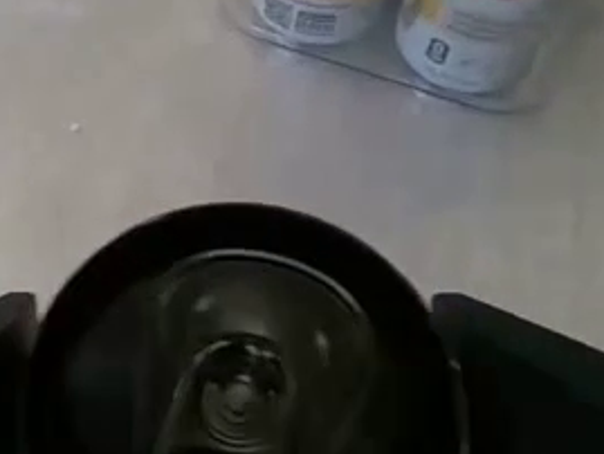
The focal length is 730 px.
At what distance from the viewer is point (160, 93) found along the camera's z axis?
30.0 cm

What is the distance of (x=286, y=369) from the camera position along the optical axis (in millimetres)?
92

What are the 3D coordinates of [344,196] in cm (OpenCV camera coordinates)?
(1.5, -1.2, 28.7)

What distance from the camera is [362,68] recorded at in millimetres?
314

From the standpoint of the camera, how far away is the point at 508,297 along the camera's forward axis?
0.902ft

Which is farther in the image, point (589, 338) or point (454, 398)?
point (589, 338)

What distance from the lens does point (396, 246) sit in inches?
10.99

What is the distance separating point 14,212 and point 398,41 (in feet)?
0.55

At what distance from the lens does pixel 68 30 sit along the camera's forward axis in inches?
12.26

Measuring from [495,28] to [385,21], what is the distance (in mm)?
46

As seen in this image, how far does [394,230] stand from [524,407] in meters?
0.19

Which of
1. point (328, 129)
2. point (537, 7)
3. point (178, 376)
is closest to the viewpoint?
point (178, 376)

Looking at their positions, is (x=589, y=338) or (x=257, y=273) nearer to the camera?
(x=257, y=273)

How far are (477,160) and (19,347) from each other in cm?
24.0

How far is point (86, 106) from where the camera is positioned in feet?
0.96

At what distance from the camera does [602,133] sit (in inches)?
12.46

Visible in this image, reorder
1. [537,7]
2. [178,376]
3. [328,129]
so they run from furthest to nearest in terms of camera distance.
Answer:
[328,129] → [537,7] → [178,376]

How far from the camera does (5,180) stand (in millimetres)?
271

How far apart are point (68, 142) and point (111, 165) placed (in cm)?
2.1

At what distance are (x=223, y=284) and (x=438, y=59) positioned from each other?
0.699 ft

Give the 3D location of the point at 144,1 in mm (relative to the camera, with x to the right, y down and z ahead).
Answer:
(-72, -104, 325)

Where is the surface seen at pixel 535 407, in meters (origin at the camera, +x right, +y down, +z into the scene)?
(0.026, 0.020, 0.088)

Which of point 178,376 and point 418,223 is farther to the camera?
point 418,223
